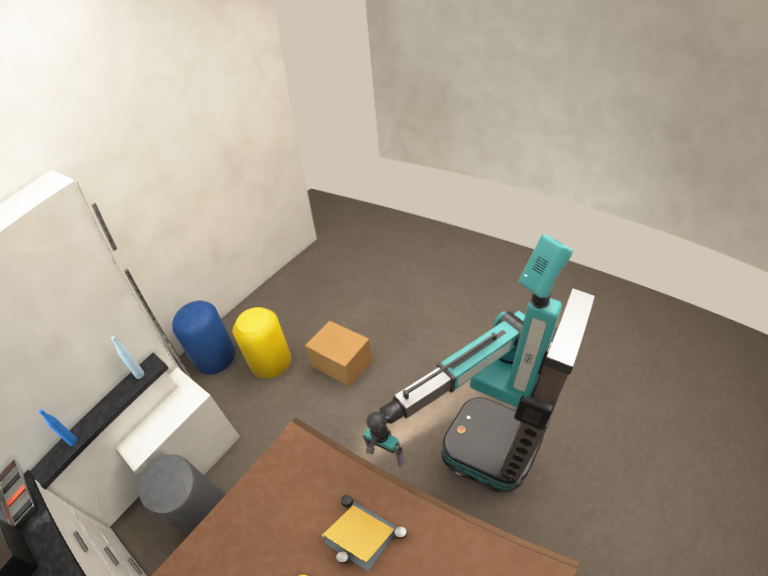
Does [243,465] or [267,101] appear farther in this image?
[267,101]

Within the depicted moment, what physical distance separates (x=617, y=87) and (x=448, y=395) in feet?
12.318

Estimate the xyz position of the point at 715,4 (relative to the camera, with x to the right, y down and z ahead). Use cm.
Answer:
(332.3, -284.2, 226.2)

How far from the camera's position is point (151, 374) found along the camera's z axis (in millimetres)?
2111

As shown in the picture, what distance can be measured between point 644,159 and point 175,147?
15.734 feet

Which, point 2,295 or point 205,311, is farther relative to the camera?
point 205,311

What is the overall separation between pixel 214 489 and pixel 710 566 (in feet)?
10.624

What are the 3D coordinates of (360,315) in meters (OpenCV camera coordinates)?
(-0.206, 0.241, 3.485)

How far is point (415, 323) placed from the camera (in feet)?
11.035

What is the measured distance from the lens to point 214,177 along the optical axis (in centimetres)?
300.9

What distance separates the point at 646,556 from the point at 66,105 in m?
4.561

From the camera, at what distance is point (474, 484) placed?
89.10 inches

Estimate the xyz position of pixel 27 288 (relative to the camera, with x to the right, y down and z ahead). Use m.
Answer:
(-1.776, 0.002, 1.428)

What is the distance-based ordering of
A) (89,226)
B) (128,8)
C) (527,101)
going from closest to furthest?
(89,226) → (128,8) → (527,101)

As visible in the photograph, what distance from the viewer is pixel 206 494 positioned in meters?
1.944

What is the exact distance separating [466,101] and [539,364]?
14.196 ft

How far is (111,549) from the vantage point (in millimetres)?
1673

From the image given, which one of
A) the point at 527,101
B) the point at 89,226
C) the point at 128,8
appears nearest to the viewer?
the point at 89,226

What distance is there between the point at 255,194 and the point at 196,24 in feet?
5.331

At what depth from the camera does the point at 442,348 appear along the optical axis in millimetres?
3134

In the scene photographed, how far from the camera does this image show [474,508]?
2.141m

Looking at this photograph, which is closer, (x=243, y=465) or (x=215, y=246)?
(x=243, y=465)

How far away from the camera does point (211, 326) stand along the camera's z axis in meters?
2.843
